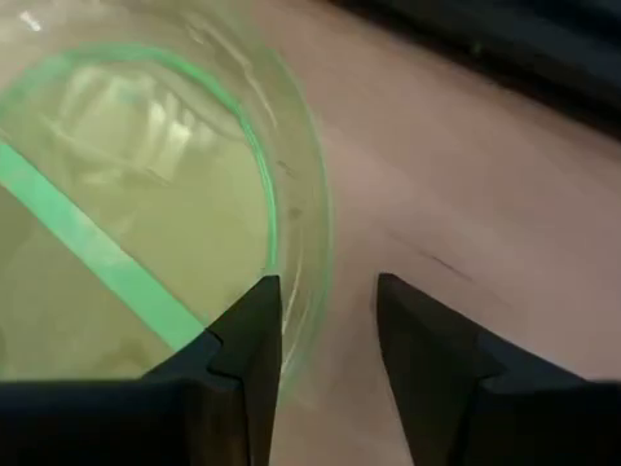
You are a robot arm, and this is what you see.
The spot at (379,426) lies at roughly 10.7 cm from the camera.
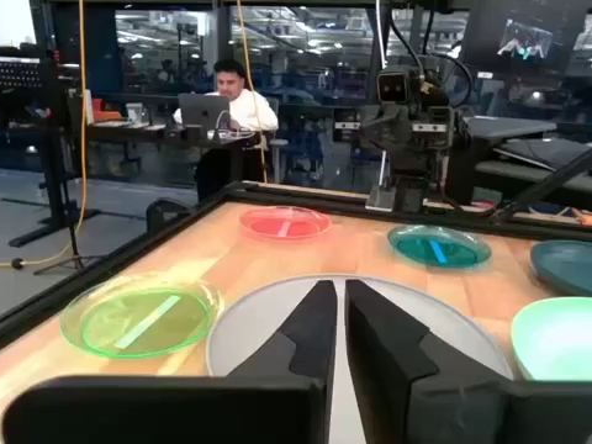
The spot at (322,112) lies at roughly 334.1 cm from the camera.
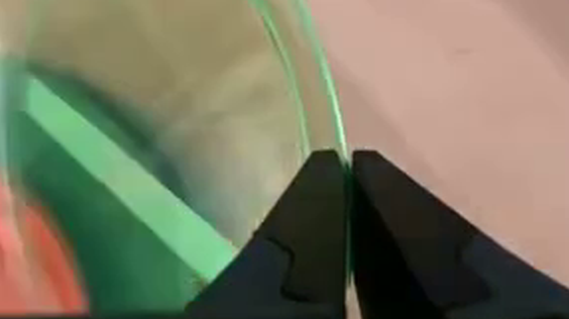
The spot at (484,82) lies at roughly 26.6 cm from the camera.
